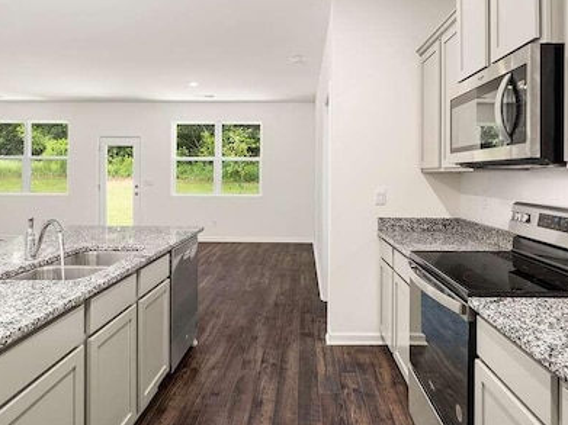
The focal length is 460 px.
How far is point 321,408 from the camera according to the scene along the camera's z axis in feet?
8.26

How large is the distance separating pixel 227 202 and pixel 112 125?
2618 millimetres

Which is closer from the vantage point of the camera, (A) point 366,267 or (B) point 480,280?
(B) point 480,280

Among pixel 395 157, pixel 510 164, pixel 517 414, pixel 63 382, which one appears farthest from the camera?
pixel 395 157

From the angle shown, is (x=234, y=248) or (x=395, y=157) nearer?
(x=395, y=157)

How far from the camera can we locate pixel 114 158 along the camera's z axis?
8.89 m

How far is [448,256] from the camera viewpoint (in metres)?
2.25

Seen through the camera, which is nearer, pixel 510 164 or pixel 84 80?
pixel 510 164

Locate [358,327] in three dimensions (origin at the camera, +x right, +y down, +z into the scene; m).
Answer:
(0.56, 0.86, 3.47)

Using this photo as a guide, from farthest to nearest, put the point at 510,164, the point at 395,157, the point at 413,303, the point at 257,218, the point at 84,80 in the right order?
the point at 257,218 → the point at 84,80 → the point at 395,157 → the point at 413,303 → the point at 510,164

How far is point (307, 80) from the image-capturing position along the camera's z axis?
6643 millimetres

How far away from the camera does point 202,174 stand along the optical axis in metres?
8.92

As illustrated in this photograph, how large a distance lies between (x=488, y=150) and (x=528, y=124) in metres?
0.41

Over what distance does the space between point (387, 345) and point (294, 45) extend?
3.23m

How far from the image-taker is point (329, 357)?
3.23 meters

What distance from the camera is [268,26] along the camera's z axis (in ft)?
14.0

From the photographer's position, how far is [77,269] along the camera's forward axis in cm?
247

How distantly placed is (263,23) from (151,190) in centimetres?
536

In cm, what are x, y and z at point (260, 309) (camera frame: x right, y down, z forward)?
(-22, 93, 443)

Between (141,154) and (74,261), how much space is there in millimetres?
6536

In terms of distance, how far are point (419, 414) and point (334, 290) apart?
1.37 metres

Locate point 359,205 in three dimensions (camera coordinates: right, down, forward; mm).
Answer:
(568, -56, 3419)

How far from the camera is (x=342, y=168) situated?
11.2 ft
